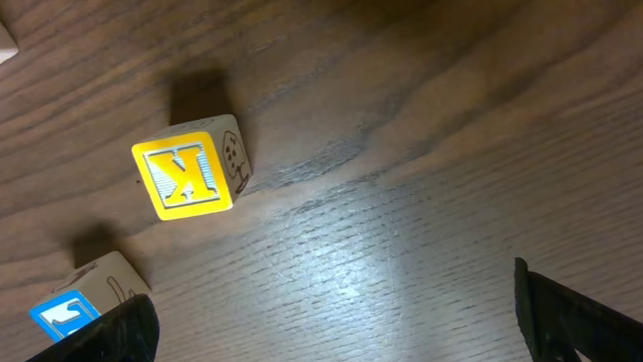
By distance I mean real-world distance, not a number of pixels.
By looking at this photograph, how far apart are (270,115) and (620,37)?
135 mm

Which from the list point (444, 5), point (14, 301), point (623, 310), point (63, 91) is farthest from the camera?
point (14, 301)

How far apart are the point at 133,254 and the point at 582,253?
216 mm

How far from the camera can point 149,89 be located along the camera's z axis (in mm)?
146

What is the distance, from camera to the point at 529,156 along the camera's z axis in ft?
0.480

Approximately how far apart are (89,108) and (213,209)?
0.075 m

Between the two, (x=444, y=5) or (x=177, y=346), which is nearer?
(x=444, y=5)

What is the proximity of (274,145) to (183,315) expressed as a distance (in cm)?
10.9

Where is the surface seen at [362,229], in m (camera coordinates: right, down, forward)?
(0.019, 0.022, 0.164)

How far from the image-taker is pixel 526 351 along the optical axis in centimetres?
18.4

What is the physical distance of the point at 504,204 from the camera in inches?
6.09

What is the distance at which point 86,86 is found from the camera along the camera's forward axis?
147 mm

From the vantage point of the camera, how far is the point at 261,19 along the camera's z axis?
0.134 m

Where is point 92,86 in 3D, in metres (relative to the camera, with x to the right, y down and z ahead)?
(-0.095, -0.039, 0.147)

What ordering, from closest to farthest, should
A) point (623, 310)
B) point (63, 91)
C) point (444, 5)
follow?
point (444, 5)
point (63, 91)
point (623, 310)

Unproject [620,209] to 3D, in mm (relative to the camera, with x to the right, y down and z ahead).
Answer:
(131, 13, 152)

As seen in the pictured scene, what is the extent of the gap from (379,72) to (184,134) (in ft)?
0.250

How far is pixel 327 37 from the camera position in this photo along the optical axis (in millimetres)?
135

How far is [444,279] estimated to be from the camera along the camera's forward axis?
0.561 feet

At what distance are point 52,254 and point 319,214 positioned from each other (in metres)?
0.139

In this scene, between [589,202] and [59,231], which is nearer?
[589,202]

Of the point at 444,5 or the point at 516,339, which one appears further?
the point at 516,339

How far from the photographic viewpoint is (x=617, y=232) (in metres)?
0.156
